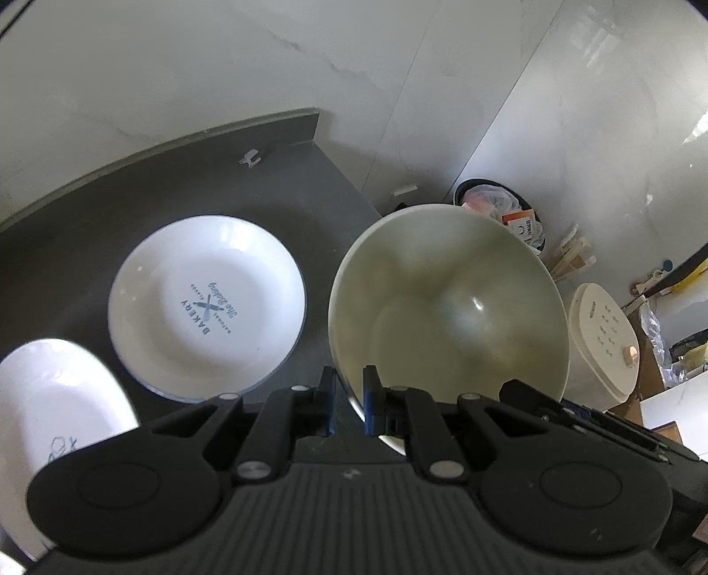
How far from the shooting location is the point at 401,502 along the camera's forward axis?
0.049 metres

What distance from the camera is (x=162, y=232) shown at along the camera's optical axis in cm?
27.4

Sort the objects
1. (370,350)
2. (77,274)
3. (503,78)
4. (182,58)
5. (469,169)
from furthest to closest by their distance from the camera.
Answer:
1. (469,169)
2. (503,78)
3. (77,274)
4. (182,58)
5. (370,350)

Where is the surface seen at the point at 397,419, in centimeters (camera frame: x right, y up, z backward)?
(1.6, -4.2, -10.2)

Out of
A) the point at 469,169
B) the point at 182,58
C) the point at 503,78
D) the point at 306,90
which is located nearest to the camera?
the point at 182,58

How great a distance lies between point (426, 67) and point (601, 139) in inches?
17.45

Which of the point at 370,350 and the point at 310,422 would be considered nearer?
the point at 310,422

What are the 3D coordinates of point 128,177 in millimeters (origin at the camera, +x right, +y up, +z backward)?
(-253, 132, -296)

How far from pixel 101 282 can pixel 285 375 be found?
0.214 meters

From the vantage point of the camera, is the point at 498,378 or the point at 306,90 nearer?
the point at 498,378

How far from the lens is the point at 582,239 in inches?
21.64

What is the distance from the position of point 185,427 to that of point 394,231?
0.492 feet

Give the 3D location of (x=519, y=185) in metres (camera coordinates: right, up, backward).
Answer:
(0.450, 0.286, -0.758)

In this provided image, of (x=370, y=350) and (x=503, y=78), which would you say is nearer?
(x=370, y=350)

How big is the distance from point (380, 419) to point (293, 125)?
0.405 meters

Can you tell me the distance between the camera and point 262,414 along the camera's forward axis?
82 millimetres

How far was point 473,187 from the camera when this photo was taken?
0.689 m

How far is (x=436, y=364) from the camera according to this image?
0.205 metres

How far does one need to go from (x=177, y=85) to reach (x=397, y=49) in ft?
1.024

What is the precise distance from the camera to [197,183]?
1.158ft

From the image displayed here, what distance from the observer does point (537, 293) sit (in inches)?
7.46

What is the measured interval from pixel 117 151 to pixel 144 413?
0.279 m

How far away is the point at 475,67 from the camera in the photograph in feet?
1.626
